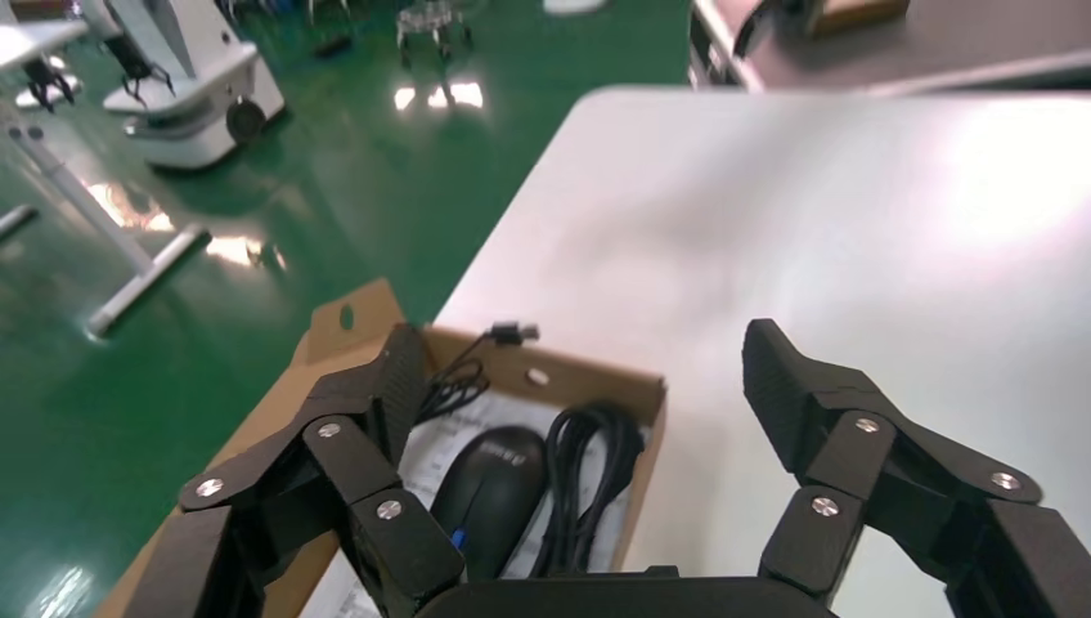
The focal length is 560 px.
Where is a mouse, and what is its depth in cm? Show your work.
Location: (494, 482)
Opposite edges: (447, 474), (530, 520)
Apparent size = sqrt((530 - 447)**2 + (520 - 474)**2) = 95 px
Real size ~ 5.7 cm
Distance from the camera = focal length * real size / apparent size = 560 * 5.7 / 95 = 33.6 cm
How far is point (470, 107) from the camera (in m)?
2.12
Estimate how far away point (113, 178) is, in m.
2.07
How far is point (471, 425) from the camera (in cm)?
40.3
